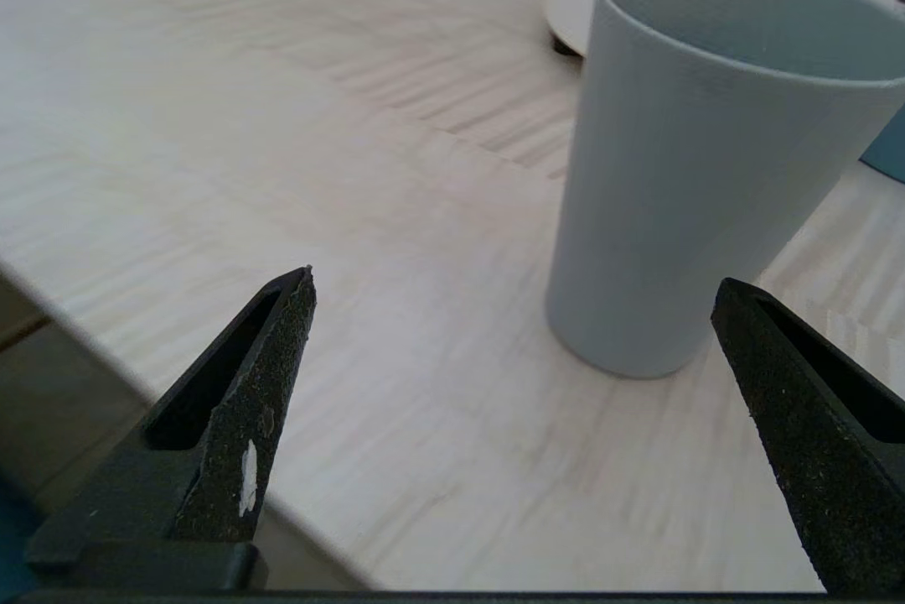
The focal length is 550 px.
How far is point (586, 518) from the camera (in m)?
0.176
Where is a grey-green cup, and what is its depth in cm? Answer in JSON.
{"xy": [742, 95], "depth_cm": 12.4}
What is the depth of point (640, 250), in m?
0.169
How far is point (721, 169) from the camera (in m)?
0.140
